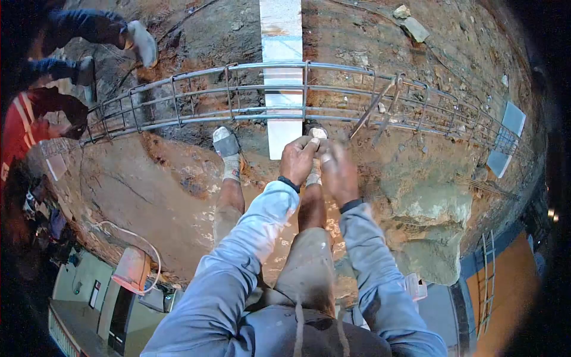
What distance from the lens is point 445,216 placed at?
2.533 ft

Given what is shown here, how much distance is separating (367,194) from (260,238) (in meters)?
0.756

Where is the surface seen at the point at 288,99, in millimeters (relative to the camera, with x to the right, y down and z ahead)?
(22, -202, 467)

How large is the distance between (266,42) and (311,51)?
0.247 m

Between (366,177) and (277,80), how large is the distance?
0.657m

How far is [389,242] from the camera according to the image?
1.219 metres

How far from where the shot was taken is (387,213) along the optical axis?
2.911 feet

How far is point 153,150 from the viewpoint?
839 millimetres

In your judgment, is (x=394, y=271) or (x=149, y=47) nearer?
(x=394, y=271)

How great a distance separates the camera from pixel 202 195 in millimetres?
1025

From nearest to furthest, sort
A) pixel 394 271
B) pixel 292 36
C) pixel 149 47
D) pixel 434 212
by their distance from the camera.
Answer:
pixel 394 271
pixel 292 36
pixel 149 47
pixel 434 212

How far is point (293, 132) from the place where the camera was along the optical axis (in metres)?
0.525

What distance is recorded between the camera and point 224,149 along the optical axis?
74.3cm

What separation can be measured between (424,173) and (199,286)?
1.096 m

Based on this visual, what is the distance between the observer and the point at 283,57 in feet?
1.275

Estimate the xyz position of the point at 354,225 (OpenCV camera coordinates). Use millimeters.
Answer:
(147, 102, 333)

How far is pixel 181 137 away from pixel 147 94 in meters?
0.297

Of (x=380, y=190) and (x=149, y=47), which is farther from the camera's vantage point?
(x=380, y=190)

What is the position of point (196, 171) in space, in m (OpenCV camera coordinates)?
(-0.451, -0.013, 0.915)

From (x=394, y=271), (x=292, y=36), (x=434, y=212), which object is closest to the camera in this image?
(x=394, y=271)

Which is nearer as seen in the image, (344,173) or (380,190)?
(344,173)

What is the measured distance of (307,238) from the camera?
56.8 centimetres

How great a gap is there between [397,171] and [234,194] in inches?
31.01
